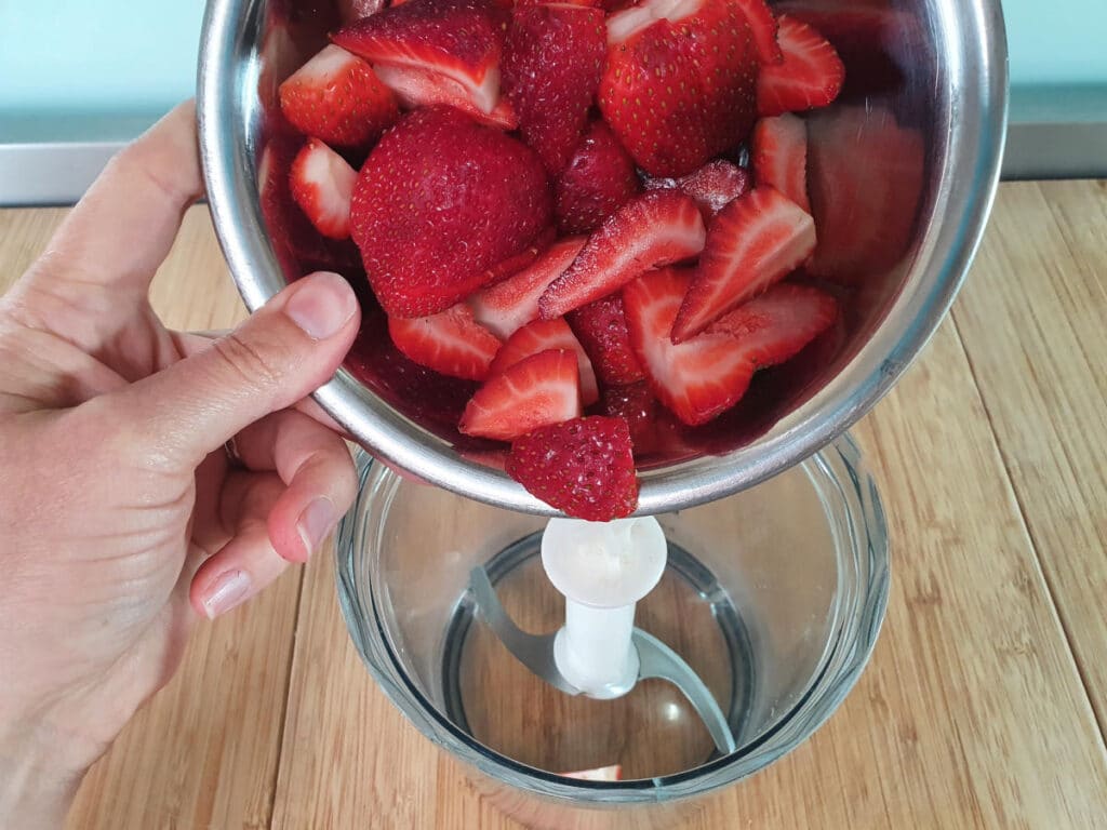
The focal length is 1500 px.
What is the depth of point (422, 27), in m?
0.27
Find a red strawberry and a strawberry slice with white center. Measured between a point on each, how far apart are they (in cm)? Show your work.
Red strawberry: pixel (443, 209), depth ≈ 27.4 cm
Strawberry slice with white center: pixel (629, 250), depth ≈ 27.7 cm
Gap across the image ≈ 3.5 cm
Depth gap = 27.7 − 27.4 = 0.3 cm
Total distance = √(gap across the image² + depth gap²) = √(3.5² + 0.3²) = 3.5 cm
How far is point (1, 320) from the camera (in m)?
0.32
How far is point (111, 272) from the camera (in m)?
0.33
